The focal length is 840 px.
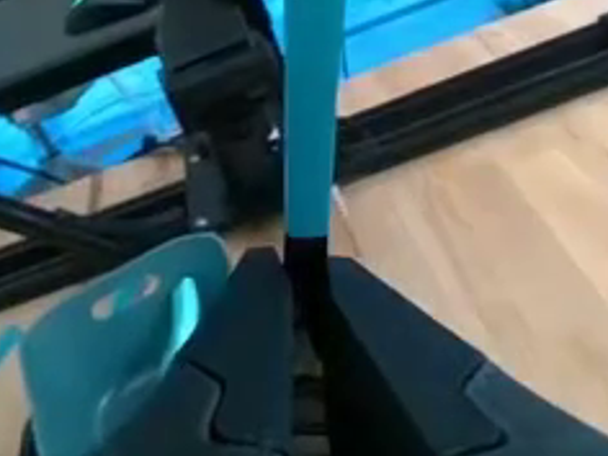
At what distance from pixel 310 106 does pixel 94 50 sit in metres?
0.997

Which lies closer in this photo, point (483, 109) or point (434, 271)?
point (434, 271)

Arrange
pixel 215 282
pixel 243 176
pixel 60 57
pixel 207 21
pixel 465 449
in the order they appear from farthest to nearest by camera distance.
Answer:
pixel 60 57, pixel 243 176, pixel 207 21, pixel 215 282, pixel 465 449

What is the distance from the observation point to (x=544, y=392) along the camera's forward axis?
470mm

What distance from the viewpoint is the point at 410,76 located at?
0.794 metres

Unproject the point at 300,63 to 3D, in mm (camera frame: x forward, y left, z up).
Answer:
(86, 1, 17)

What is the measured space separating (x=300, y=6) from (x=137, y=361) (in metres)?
0.506

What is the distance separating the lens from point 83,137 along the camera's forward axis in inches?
104.94

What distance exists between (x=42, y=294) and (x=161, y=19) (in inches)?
10.27

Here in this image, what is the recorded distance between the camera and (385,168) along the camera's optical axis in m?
0.692

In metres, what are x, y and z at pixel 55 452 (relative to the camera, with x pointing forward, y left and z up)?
(0.486, 0.145, -0.129)

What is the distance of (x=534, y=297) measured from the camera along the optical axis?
1.727ft

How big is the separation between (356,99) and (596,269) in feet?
1.070

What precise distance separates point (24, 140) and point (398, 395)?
2.743m

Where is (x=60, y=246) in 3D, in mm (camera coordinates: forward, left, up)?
(693, 206, -15)

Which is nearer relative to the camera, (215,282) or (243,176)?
(215,282)

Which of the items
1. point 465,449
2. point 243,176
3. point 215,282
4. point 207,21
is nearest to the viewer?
point 465,449

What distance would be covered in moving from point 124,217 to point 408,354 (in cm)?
69.2

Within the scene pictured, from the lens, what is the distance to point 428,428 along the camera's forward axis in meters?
0.066

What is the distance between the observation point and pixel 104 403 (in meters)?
0.551

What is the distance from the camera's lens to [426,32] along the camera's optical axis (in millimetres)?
2788

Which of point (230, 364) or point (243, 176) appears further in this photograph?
point (243, 176)

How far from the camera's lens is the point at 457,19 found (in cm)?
277.7
